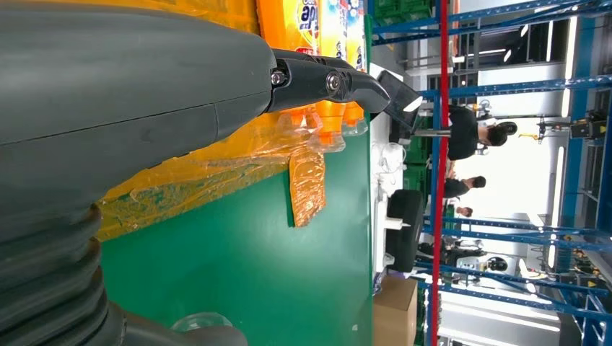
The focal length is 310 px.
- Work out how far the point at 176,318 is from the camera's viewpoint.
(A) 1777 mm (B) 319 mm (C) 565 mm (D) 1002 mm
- B
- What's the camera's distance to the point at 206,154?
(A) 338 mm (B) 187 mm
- A
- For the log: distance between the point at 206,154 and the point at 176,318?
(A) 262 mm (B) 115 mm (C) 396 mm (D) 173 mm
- D
